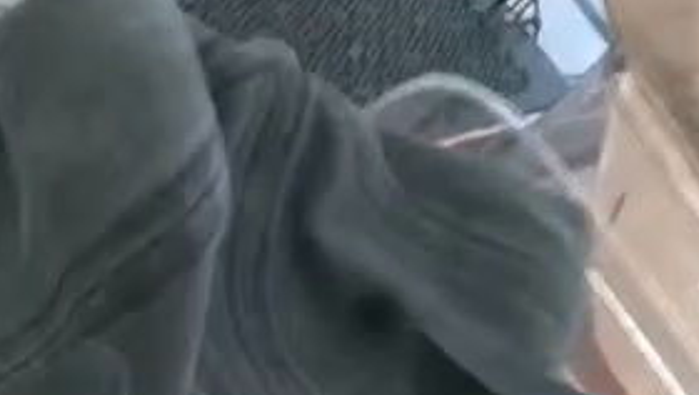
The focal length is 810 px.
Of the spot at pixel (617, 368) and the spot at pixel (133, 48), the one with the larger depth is the spot at pixel (617, 368).
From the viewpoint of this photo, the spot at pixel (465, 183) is 20.8 cm away.
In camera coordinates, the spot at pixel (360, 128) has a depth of 20.2 cm.
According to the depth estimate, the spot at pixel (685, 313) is 32.0 cm from the camera.
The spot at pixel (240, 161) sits 17.8 cm from the camera.
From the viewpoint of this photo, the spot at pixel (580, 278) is 20.8 cm away.
